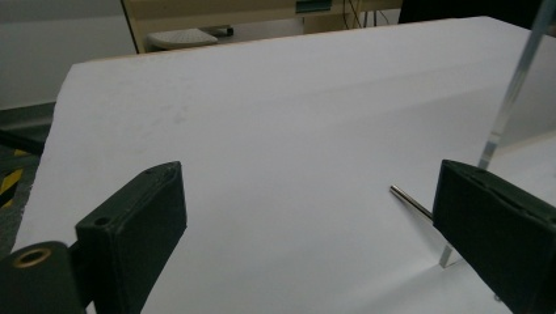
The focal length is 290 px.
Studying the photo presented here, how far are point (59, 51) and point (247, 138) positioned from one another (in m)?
1.240

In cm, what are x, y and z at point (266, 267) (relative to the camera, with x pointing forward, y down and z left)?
(18.2, 7.1, 0.7)

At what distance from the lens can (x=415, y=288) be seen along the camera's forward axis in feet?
0.567

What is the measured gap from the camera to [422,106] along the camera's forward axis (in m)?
0.330

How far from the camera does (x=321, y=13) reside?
59.41 inches

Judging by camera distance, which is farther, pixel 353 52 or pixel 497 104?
pixel 353 52

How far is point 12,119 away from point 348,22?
1673 millimetres

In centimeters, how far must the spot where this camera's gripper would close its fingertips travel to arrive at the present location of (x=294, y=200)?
11.2

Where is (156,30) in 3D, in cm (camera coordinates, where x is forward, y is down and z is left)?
(127.4, -57.1, 54.7)

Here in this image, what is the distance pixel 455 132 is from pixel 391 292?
0.198m

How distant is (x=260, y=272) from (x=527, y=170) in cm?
25.3

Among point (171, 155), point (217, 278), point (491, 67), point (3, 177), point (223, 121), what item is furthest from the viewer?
point (3, 177)

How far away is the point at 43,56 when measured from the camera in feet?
3.623

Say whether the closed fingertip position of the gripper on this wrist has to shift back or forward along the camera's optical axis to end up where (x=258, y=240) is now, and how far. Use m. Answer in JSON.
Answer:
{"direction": "forward", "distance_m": 0.083}

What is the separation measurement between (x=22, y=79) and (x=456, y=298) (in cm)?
152.3

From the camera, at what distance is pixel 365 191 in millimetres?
230

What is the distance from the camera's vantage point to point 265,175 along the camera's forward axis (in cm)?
24.1

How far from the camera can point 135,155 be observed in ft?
0.844

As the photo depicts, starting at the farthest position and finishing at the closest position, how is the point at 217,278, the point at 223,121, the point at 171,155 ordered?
the point at 223,121, the point at 171,155, the point at 217,278

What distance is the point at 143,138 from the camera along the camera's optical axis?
275mm

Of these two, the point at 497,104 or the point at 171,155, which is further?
the point at 497,104

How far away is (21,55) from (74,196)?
125.6 centimetres

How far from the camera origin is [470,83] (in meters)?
0.378

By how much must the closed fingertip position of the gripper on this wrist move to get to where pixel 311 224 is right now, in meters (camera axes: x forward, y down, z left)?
(0.093, 0.041, -0.014)

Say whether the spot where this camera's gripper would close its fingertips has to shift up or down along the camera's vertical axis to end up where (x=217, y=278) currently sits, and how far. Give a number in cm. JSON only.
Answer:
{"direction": "down", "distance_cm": 6.8}

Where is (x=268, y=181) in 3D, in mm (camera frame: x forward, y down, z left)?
(237, 20, 8)
